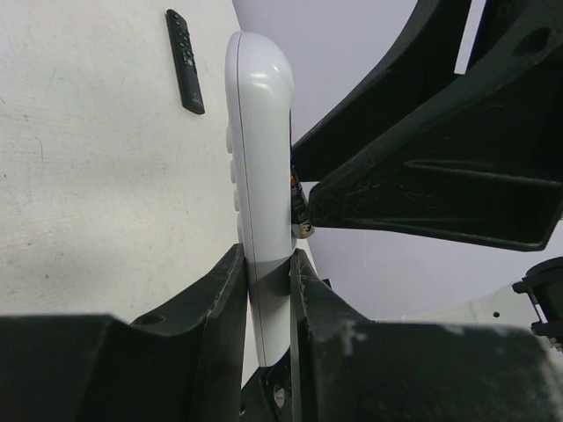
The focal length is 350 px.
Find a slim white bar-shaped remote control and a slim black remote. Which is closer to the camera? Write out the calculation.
Slim white bar-shaped remote control: at (259, 158), depth ≈ 10.4 cm
Slim black remote: at (185, 61), depth ≈ 47.7 cm
Depths: 10.4 < 47.7
Closer: slim white bar-shaped remote control
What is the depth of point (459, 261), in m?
0.711
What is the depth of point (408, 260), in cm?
74.7
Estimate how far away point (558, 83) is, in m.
0.103
